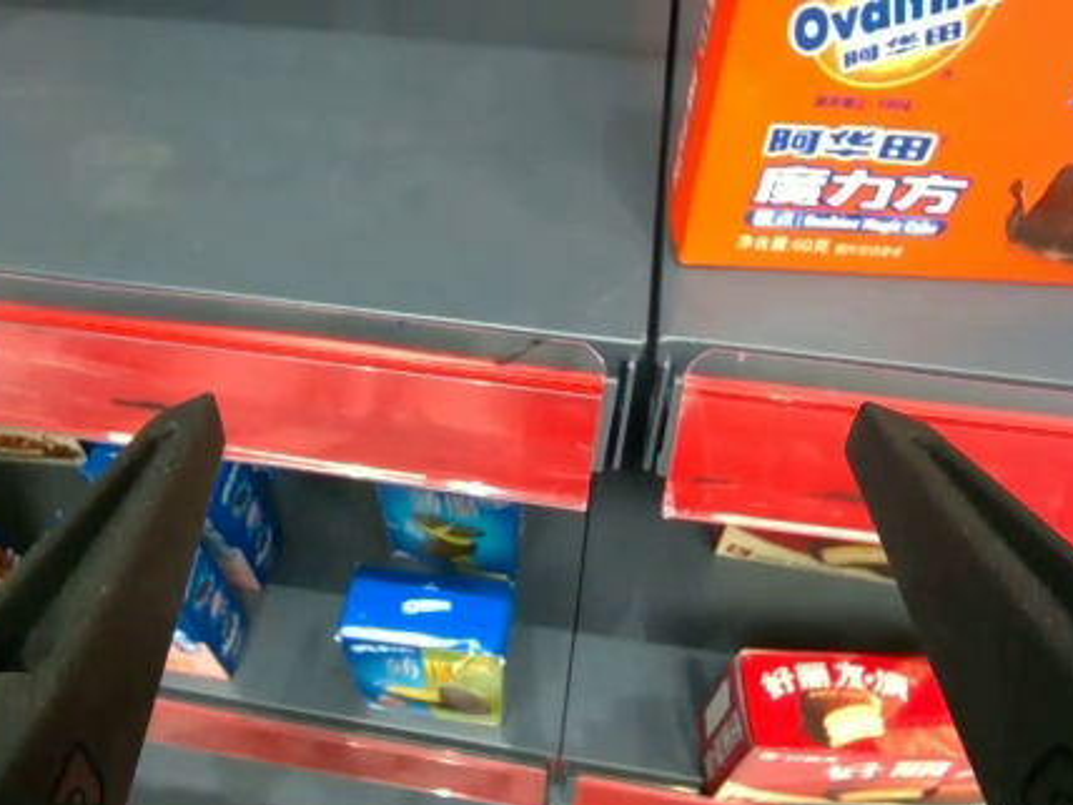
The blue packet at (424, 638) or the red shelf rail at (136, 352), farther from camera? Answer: blue packet
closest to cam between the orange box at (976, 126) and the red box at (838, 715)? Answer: orange box
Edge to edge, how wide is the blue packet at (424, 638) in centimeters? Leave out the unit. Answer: 9.8
